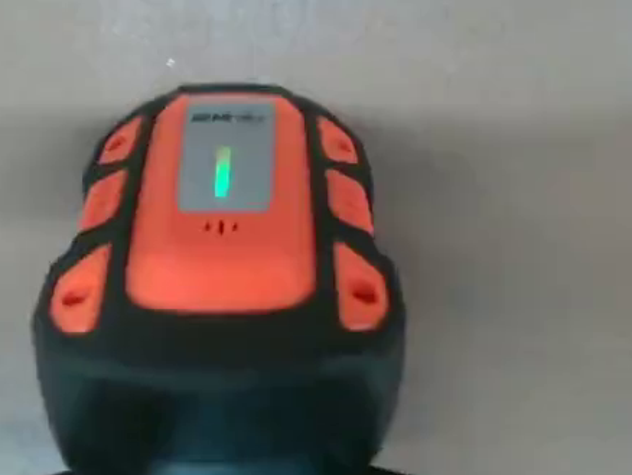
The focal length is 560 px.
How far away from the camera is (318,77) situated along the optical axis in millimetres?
164

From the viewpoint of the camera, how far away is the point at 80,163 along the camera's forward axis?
163mm

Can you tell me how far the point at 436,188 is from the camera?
0.178m

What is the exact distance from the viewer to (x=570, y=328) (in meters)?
0.198

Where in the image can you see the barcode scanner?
(221,272)

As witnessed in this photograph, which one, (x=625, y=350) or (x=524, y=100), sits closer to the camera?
(x=524, y=100)

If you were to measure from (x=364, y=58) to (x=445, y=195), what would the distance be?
49mm

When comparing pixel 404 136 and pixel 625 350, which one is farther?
pixel 625 350

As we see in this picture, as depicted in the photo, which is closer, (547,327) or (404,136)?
(404,136)

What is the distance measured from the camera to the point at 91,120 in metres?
0.160

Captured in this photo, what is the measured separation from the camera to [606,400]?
0.685ft

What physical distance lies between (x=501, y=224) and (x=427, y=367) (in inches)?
2.16

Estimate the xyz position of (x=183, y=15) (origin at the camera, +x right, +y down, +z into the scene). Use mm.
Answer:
(-37, -63, 155)

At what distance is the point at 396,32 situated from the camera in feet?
0.537

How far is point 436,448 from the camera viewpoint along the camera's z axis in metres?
0.206

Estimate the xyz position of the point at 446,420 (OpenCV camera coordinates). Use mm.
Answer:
(47, 66, 204)

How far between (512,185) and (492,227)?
0.015 m

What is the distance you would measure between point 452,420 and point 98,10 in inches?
6.98
